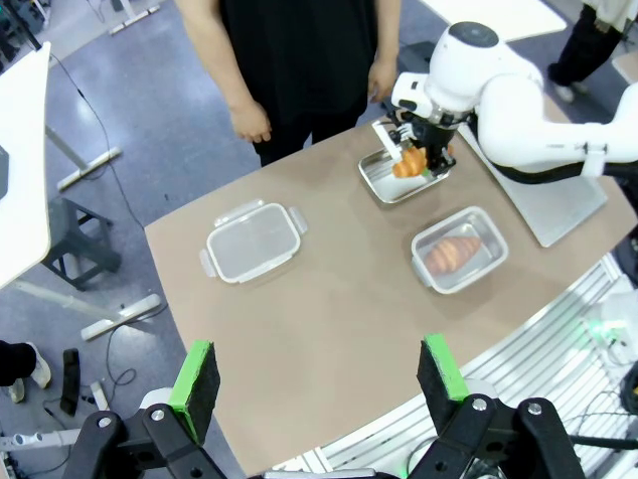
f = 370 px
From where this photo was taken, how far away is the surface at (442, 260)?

713 millimeters

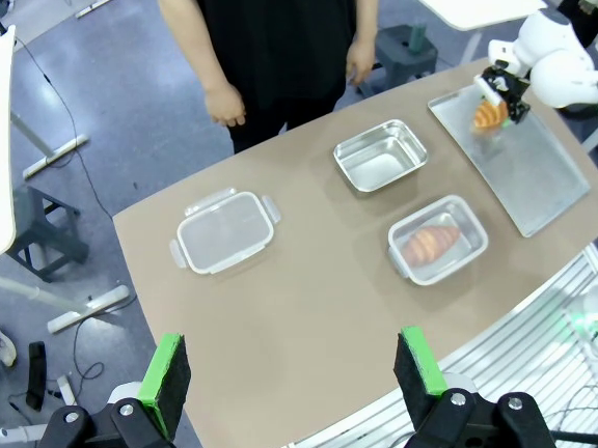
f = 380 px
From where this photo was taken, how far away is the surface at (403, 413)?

747 millimeters

